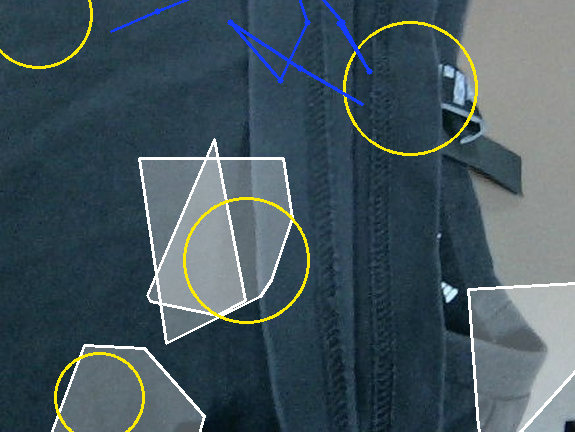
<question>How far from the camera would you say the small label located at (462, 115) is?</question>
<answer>0.208m</answer>
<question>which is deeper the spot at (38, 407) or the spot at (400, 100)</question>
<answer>the spot at (400, 100)</answer>
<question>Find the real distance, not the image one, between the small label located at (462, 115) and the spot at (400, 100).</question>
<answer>0.035m</answer>
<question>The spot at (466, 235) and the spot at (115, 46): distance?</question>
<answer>0.123m</answer>
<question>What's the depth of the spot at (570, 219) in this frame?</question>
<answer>0.222m</answer>
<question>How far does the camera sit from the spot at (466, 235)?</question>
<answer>0.197m</answer>
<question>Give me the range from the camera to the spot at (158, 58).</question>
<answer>0.183m</answer>
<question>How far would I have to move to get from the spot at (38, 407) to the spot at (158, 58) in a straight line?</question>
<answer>0.100m</answer>
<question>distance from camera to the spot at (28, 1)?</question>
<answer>0.179m</answer>
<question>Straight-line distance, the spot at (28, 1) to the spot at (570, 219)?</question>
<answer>0.195m</answer>
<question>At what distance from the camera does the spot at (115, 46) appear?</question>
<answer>0.181m</answer>
